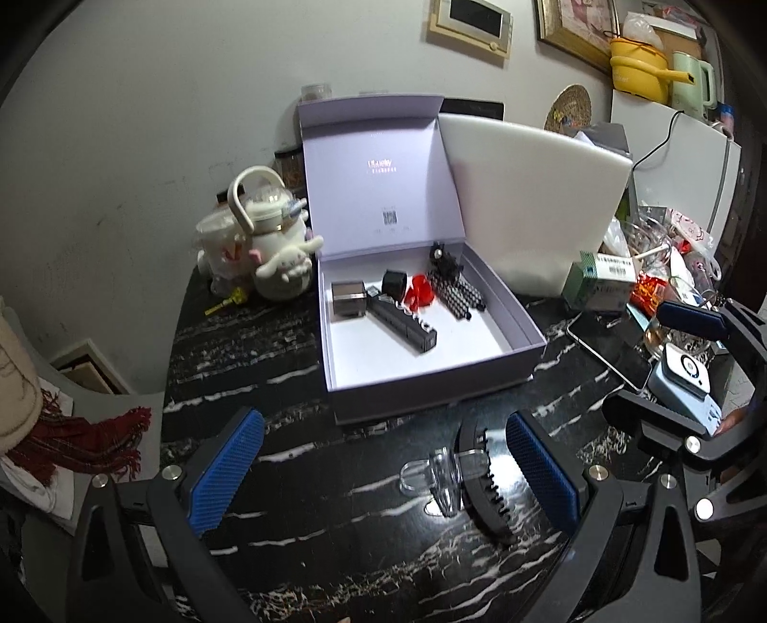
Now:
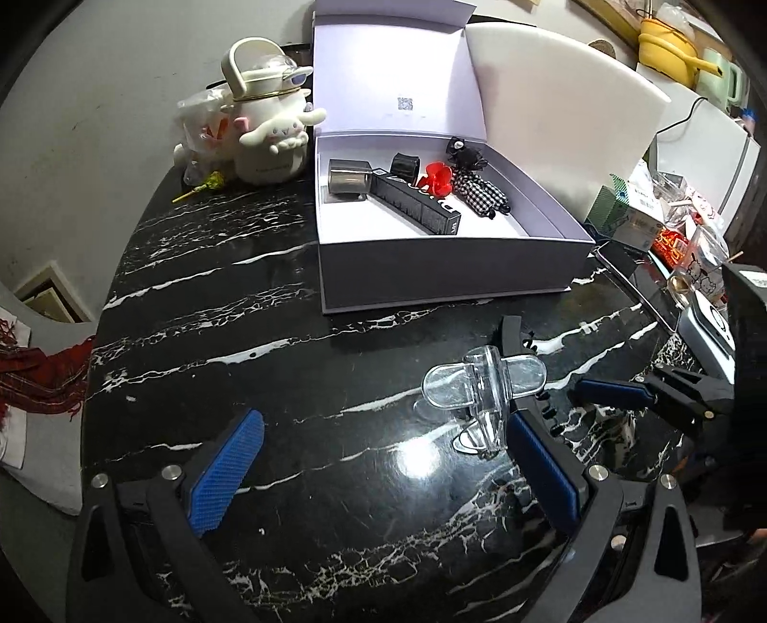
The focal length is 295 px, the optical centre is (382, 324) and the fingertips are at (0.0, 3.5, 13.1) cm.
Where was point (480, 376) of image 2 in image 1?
[441, 466]
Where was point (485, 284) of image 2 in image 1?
[454, 392]
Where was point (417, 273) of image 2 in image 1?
[398, 397]
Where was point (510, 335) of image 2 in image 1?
[466, 435]
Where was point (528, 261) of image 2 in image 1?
[486, 373]
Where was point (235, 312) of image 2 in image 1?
[273, 423]
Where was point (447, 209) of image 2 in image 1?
[425, 328]
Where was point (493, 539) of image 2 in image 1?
[450, 570]
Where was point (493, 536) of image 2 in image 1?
[450, 568]
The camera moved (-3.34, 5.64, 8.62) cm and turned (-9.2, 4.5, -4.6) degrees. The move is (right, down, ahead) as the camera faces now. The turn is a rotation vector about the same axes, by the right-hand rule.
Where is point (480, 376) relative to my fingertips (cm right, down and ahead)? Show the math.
In image 1: (441, 466)
Lens distortion: large, but it mostly cancels out here
With the camera's turn undone = (441, 466) rotated by (9.2, -4.5, 4.6) degrees = (405, 413)
Parallax in x = 405 - 480 = -75 px
Pixels from centre = 405 - 382 = 23 px
Depth = (focal length * move right - pixels from centre * move ahead) / parallax = (295 * (-3.34) - 23 * 8.62) / (-75) = (-985.3 - 198.26) / (-75) = -1183.56 / (-75) = 15.8 cm
Right of the camera ~ 5.5 cm
Down from the camera ~ 2.9 cm
Offset = (right, down, depth) - fingertips = (5.5, 2.9, 15.8) - (0.0, 3.5, 13.1) = (5.5, -0.6, 2.7) cm
Would closing now pinch that exact spot? no
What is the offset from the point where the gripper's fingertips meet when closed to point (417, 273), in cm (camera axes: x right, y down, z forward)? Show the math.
In image 1: (398, 397)
Lens distortion: small
With the camera's turn undone = (398, 397) rotated by (9.2, -4.5, 4.6) degrees = (371, 348)
Parallax in y = 348 - 273 = 75 px
Pixels from centre = 348 - 324 = 24 px
Depth = (focal length * move down - pixels from centre * move ahead) / parallax = (295 * 5.64 - 24 * 8.62) / 75 = (1663.8 - 206.88) / 75 = 1456.92 / 75 = 19.4 cm
Right of the camera = (x - centre x) * depth / focal length = (417 - 382) * 19.4 / 295 = 2.3 cm
Down from the camera = (y - centre y) * depth / focal length = (273 - 324) * 19.4 / 295 = -3.4 cm
Offset = (right, down, depth) - fingertips = (2.3, -3.4, 19.4) - (0.0, 3.5, 13.1) = (2.3, -6.9, 6.3) cm
Would closing now pinch that exact spot? no
